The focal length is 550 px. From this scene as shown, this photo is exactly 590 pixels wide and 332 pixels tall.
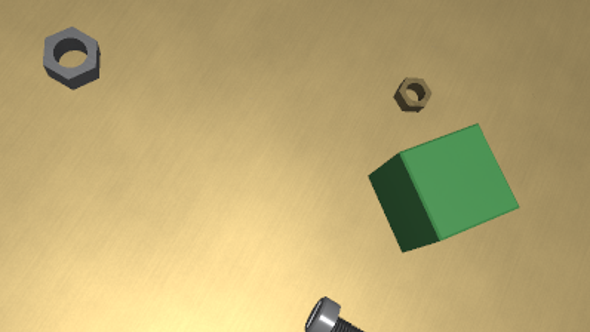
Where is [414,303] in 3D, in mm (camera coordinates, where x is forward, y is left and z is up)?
(216, -47, -54)

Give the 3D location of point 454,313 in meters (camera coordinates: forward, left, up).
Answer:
(0.219, -0.063, -0.058)

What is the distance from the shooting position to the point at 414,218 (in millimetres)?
201

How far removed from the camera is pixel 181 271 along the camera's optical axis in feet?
0.657

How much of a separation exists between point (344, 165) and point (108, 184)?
9.4 cm

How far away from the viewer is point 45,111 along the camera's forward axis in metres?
0.206

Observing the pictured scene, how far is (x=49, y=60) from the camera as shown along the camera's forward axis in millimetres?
201

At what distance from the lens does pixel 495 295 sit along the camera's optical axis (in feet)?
0.736

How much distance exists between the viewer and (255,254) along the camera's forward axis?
0.683ft

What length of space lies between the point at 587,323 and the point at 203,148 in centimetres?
17.2

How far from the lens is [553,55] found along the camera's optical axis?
0.866 ft

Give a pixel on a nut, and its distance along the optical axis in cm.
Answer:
[418,89], 24.0 cm

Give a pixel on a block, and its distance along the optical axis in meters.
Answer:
(442, 188), 0.195 meters

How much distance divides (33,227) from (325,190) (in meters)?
0.112

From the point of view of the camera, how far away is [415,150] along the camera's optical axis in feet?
0.645
